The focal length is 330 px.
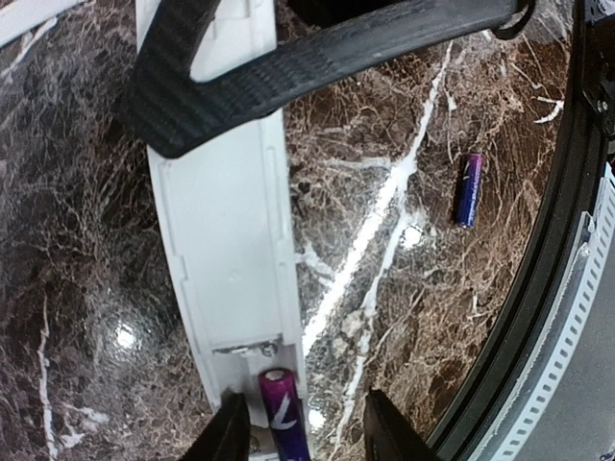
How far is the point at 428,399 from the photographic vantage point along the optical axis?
178mm

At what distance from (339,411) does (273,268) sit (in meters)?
0.133

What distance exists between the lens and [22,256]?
0.413ft

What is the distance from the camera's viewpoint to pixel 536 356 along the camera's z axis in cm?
19.8

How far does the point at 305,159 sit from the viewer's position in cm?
15.6

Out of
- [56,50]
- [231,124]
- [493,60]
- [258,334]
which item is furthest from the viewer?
[493,60]

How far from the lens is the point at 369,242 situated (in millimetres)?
164

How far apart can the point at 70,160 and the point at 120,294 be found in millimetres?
70

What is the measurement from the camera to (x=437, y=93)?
17.1 centimetres

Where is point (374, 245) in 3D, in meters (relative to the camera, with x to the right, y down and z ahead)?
(0.038, 0.007, 0.165)

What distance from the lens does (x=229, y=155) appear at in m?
0.064

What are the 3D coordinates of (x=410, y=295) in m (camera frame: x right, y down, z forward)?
(0.061, 0.035, 0.171)

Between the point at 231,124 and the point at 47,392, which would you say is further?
the point at 47,392

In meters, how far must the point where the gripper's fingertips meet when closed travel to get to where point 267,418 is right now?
0.013

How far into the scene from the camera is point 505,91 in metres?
0.184

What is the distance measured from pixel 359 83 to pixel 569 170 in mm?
193

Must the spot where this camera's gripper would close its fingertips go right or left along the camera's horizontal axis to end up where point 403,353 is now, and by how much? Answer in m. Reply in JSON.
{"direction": "right", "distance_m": 0.056}

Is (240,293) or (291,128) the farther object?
(291,128)

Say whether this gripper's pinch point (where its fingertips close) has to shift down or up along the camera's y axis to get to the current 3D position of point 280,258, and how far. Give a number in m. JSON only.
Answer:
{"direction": "up", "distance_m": 0.048}

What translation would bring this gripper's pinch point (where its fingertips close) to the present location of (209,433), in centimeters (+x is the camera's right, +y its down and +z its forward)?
(-2.4, -0.5, -2.4)

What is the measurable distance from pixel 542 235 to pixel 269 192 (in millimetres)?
224

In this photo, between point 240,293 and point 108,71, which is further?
point 108,71

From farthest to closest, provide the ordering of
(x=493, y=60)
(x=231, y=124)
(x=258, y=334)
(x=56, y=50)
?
(x=493, y=60) → (x=56, y=50) → (x=258, y=334) → (x=231, y=124)

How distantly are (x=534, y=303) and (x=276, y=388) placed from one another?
21.2 centimetres

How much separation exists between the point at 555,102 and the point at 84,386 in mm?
378

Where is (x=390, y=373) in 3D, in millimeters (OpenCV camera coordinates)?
(52, 80, 171)

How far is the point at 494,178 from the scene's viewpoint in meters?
0.182
